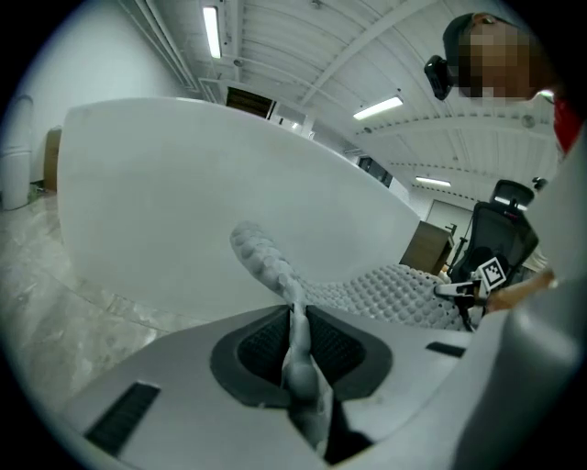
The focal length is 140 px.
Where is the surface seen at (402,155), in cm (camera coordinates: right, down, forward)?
(327.5, -243.9, 328.3)

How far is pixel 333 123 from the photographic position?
3.226m

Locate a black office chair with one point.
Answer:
(503, 234)

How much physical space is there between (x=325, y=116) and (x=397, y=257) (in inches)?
167.20

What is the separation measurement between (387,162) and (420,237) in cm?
421.6

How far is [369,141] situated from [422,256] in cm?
396.3

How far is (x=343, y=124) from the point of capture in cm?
326.8

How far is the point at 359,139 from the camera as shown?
3.574 metres

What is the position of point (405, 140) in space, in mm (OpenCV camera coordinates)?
(2836, -2421, 2582)

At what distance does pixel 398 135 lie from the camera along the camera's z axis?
8.398 feet

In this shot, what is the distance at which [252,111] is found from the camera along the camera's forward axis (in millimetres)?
3241

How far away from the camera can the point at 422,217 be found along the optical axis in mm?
4369

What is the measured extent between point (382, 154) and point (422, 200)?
261.5 cm

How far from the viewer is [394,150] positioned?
3.240m

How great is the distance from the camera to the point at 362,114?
212.9 cm
